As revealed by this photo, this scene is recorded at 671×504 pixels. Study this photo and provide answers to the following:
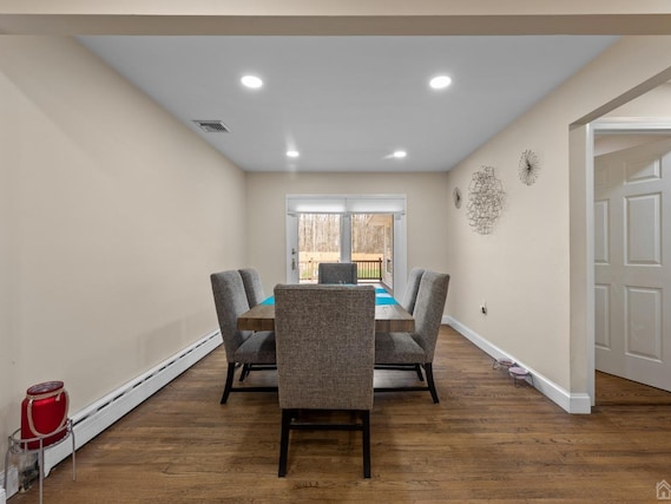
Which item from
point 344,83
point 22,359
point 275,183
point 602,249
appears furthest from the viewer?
point 275,183

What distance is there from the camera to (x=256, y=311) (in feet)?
7.14

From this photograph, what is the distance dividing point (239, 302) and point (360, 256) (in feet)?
9.19

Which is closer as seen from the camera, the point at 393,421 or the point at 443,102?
the point at 393,421

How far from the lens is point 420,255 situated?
469 cm

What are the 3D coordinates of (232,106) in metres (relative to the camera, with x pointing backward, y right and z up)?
(-2.56, -0.87, 1.24)

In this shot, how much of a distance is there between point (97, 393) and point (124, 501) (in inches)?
30.3

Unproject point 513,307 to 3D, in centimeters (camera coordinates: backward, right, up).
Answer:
(-281, 174, -54)

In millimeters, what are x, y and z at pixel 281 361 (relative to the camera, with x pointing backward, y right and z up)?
(-1514, -270, -555)

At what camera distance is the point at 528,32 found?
128cm

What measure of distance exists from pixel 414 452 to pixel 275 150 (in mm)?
3319

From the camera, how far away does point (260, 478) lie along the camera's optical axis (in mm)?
1558

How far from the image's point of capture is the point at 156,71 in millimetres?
2088

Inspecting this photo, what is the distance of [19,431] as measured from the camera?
1.46 metres

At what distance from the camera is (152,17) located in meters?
1.24

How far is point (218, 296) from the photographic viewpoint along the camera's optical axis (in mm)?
2191

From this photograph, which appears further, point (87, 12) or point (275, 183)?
point (275, 183)

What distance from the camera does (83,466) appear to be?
5.51ft

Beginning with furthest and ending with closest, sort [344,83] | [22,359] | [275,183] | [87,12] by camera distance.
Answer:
[275,183] → [344,83] → [22,359] → [87,12]

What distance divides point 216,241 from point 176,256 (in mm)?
871

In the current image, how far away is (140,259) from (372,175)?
133 inches

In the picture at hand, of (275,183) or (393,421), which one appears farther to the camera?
(275,183)

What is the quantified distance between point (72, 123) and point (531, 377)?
12.3 ft
